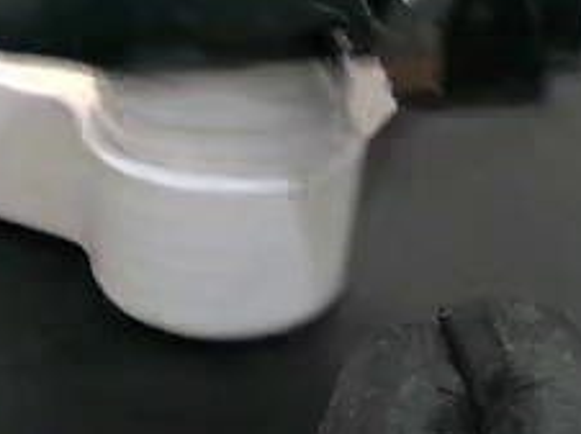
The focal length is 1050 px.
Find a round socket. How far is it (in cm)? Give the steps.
Pixel: (224, 211)
Opposite edges: (86, 202), (356, 202)
Apparent size = 356 - 86 = 270 px
Real size ≈ 6.1 cm
Distance from the camera = focal length · real size / apparent size = 1050 · 6.1 / 270 = 23.7 cm
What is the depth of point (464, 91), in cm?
17.6
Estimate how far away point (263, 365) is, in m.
0.239
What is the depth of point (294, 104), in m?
0.213
